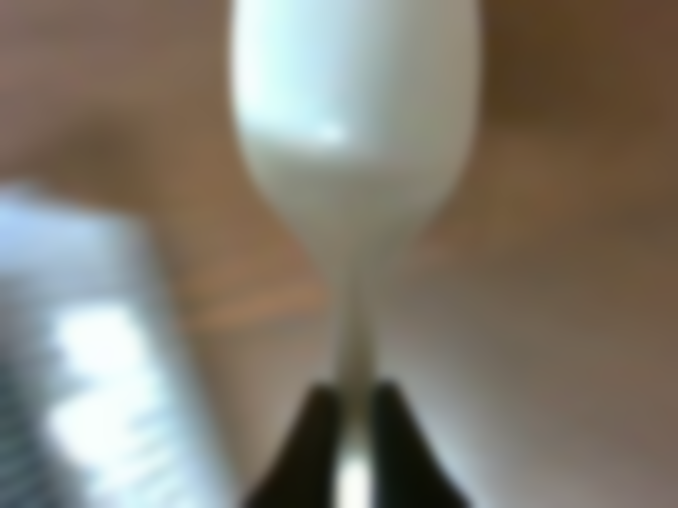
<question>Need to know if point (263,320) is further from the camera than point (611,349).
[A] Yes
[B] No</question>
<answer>[A]</answer>
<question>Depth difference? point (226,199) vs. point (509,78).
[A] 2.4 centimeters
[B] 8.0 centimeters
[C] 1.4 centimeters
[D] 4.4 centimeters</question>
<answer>[D]</answer>
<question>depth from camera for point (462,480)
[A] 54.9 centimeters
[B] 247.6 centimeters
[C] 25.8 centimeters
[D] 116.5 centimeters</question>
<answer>[C]</answer>
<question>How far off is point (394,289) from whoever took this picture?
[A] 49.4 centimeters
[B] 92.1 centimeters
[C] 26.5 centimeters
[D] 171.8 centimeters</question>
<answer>[C]</answer>
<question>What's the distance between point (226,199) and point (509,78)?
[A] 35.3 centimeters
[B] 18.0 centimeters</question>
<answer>[B]</answer>
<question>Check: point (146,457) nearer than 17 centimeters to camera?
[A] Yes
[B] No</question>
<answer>[B]</answer>
